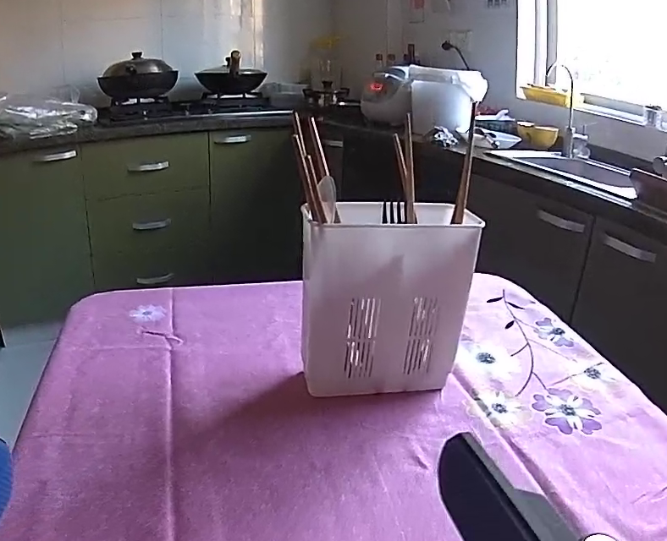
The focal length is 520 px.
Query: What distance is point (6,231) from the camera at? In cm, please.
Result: about 156.8 cm
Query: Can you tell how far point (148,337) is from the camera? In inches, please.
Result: about 20.4 in
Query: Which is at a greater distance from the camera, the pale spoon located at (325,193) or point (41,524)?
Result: the pale spoon located at (325,193)
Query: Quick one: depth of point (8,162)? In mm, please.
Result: about 1492 mm
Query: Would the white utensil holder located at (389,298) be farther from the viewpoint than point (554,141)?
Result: no
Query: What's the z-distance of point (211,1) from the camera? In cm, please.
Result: about 216.1 cm
